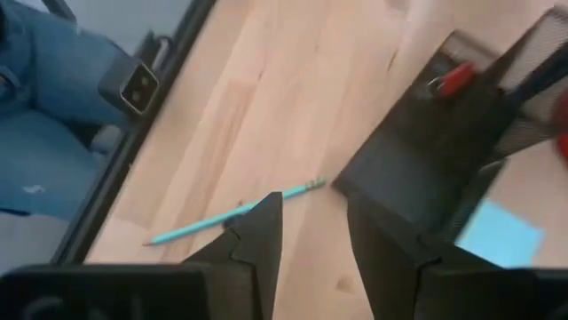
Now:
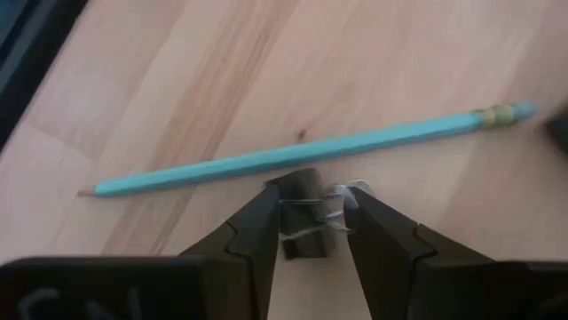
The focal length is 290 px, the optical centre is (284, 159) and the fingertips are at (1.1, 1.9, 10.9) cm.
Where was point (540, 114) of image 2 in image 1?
[330, 179]
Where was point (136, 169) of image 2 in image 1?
[168, 229]
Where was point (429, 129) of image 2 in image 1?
[290, 192]
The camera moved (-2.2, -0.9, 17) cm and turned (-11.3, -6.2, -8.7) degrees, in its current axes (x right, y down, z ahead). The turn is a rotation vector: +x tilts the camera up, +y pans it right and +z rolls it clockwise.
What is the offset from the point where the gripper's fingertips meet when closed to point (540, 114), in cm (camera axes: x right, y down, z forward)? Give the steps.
In image 1: (330, 179)
Lens distortion: small
Corrected for the turn = (330, 179) rotated by (11.3, 6.2, 8.7) degrees = (364, 131)
Disparity in x = 364 - 540 = -176 px
Pixels from centre = 364 - 284 = 80 px
Depth = (focal length * move right - pixels from centre * move ahead) / disparity = (290 * (-2.2) - 80 * 17) / (-176) = (-638 - 1360) / (-176) = -1998 / (-176) = 11.4 cm
Right of the camera = (x - centre x) * depth / focal length = (540 - 284) * 11.4 / 290 = 10.1 cm
Down from the camera = (y - centre y) * depth / focal length = (114 - 159) * 11.4 / 290 = -1.8 cm
Offset = (right, down, depth) - fingertips = (10.1, -1.8, 11.4) - (1.1, 1.9, 10.9) = (9.0, -3.7, 0.5) cm
Between the fingers? no
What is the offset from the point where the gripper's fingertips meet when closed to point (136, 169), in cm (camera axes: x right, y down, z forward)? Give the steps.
In image 1: (168, 229)
Lens distortion: small
Corrected for the turn = (168, 229) rotated by (11.3, 6.2, 8.7) degrees = (201, 154)
Disparity in x = 201 - 136 = 65 px
Pixels from centre = 201 - 284 = -83 px
Depth = (focal length * move right - pixels from centre * move ahead) / disparity = (290 * (-2.2) - (-83) * 17) / 65 = (-638 - (-1411)) / 65 = 773 / 65 = 11.9 cm
Right of the camera = (x - centre x) * depth / focal length = (136 - 284) * 11.9 / 290 = -6.1 cm
Down from the camera = (y - centre y) * depth / focal length = (169 - 159) * 11.9 / 290 = 0.4 cm
Offset = (right, down, depth) - fingertips = (-6.1, 0.4, 11.9) - (1.1, 1.9, 10.9) = (-7.2, -1.5, 1.0) cm
Between the fingers? no
